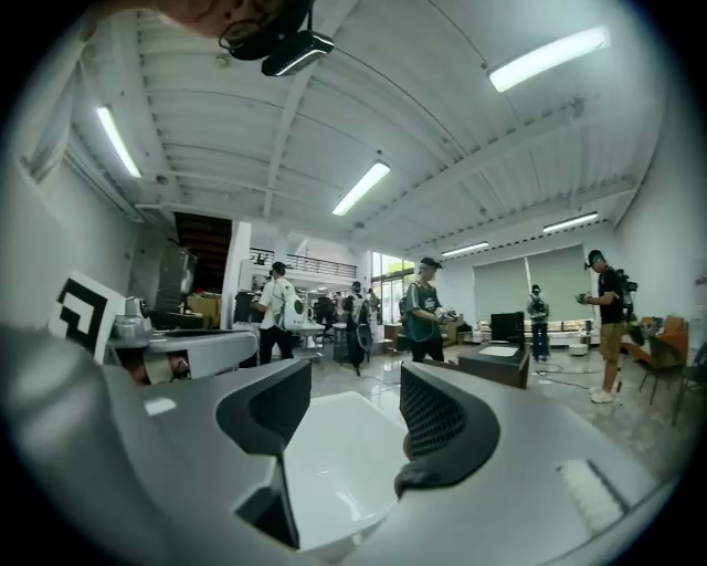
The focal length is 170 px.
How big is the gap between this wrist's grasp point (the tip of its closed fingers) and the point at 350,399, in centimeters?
102.2

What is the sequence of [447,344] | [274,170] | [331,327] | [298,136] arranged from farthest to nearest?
[447,344]
[331,327]
[274,170]
[298,136]

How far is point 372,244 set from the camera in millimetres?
4055

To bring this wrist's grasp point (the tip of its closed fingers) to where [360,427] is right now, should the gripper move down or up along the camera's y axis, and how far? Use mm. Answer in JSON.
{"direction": "down", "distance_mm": 726}

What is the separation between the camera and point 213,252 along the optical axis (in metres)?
3.18

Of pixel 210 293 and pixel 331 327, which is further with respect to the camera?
pixel 331 327

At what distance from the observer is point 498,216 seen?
2.54m

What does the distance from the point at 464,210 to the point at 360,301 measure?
252.5cm

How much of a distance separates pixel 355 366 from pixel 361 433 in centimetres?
216.7

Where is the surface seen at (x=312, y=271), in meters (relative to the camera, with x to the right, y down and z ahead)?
(-1.659, -0.334, 6.028)

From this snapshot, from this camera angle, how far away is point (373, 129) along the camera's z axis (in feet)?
4.44

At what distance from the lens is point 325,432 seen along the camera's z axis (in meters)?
0.73

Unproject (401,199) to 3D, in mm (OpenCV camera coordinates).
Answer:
(701, -1275, 2430)

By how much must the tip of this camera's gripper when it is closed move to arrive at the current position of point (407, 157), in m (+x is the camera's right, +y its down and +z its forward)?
(0.605, -1.522, 1.577)

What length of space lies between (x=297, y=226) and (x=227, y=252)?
1.86 m

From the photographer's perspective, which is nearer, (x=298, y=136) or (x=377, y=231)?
(x=298, y=136)

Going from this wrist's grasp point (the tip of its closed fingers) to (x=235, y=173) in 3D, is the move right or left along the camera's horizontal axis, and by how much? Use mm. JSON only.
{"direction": "left", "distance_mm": 1703}

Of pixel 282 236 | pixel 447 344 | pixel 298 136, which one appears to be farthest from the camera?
pixel 447 344

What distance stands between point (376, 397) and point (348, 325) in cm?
133.2

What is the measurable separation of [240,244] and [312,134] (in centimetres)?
283.0

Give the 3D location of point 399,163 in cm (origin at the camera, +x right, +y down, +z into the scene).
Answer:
(52.3, -145.1, 178.0)

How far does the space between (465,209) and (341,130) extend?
2.42 m

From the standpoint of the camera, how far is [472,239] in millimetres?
3212

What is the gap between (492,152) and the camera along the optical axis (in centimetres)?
122.4

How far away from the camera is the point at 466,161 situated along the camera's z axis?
149.9 centimetres

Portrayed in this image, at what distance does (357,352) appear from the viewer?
2765 mm

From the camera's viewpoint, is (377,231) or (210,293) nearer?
(210,293)
